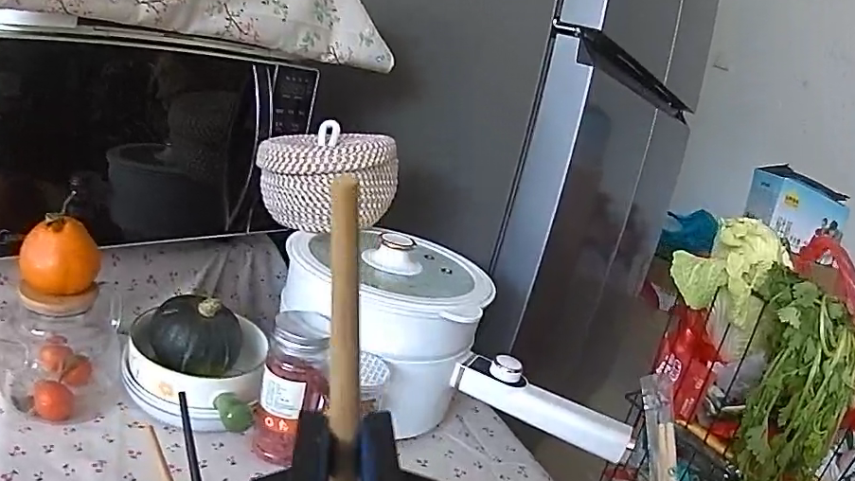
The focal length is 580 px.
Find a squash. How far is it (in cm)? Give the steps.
Pixel: (191, 333)
Opposite edges: (146, 327), (242, 342)
Apparent size = sqrt((242 - 146)^2 + (342 - 327)^2) = 97 px
Physical size ≈ 10.1 cm
Depth = focal length * physical size / apparent size = 580 * 10.1 / 97 = 60.4 cm
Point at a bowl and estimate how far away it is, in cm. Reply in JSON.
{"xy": [150, 376], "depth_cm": 54.2}
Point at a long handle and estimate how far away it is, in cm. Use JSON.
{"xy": [345, 415], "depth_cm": 12.1}
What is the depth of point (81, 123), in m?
0.569
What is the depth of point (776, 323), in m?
0.423
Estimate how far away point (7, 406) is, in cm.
51.7
